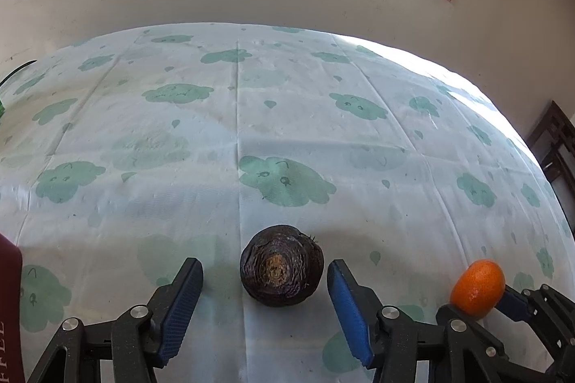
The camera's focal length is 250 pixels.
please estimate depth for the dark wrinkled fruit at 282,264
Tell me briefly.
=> Around 4.1 inches.
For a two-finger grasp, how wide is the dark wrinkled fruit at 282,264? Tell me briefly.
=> Probably around 1.4 inches.
